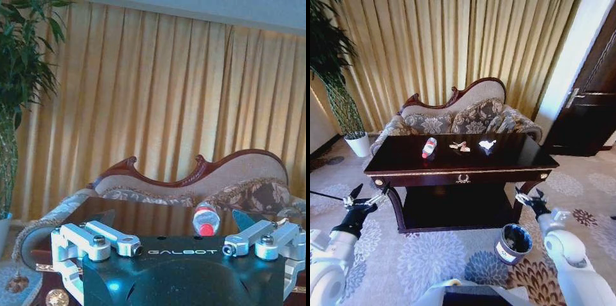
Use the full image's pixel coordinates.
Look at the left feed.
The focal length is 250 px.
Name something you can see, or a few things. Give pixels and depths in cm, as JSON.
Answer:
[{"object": "bottle", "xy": [205, 221], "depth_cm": 66.0}]

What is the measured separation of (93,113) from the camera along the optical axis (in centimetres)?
259.2

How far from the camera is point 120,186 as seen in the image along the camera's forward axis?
6.175ft

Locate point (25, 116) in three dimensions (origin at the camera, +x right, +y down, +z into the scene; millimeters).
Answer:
(-1274, -367, 2555)

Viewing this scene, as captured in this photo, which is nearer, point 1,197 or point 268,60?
point 1,197

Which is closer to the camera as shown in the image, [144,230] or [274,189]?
[144,230]

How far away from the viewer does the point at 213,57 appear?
2615 millimetres

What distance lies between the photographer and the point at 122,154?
8.561 feet

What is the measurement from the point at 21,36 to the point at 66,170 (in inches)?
49.53

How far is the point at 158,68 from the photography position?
8.534 ft

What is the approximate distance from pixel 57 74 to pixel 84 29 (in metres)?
0.528

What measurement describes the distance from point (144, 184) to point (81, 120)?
40.32 inches

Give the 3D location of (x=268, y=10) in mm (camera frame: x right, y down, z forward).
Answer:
(1010, -1251, 2168)

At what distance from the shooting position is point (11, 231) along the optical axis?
2459mm

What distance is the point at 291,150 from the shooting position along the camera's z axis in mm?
2724

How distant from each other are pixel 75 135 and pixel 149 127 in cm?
76.1

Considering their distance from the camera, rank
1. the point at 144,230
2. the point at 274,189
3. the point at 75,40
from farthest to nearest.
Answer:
the point at 75,40 > the point at 274,189 > the point at 144,230

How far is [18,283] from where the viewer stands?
1.232 meters
